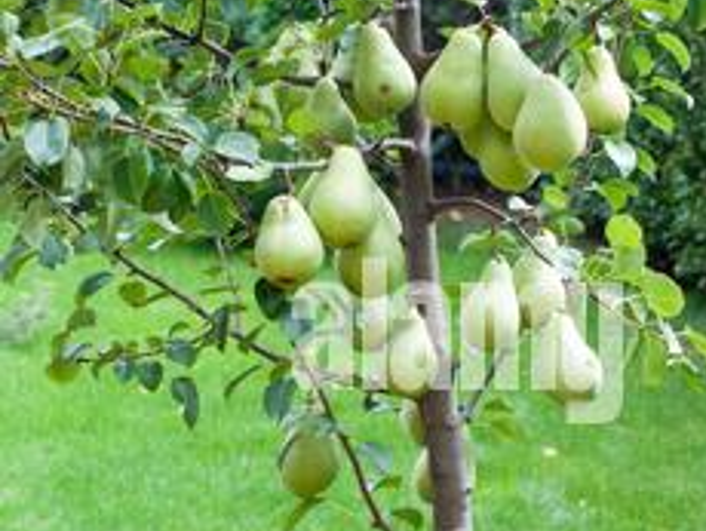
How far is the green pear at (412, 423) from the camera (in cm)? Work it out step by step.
Edges: (407, 400), (420, 447)
Actual span ~ 6.6 cm
Span in the image = sqrt((420 - 407)**2 + (447 - 400)**2) = 49 px
Focal length ~ 1910 px
Distance = focal length * actual span / span in the image = 1910 * 6.6 / 49 = 257.3 cm
